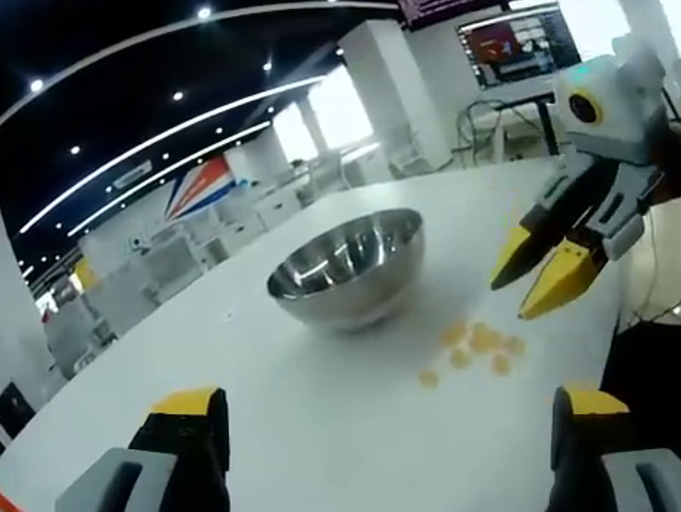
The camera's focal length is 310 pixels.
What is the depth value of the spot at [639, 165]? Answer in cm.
roughly 12.1 cm

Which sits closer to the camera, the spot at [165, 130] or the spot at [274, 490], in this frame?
the spot at [274, 490]

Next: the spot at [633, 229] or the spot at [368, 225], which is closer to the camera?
the spot at [633, 229]

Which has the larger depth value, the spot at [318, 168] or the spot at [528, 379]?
the spot at [318, 168]

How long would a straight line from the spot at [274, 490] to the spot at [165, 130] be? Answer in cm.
roughly 553.8 cm

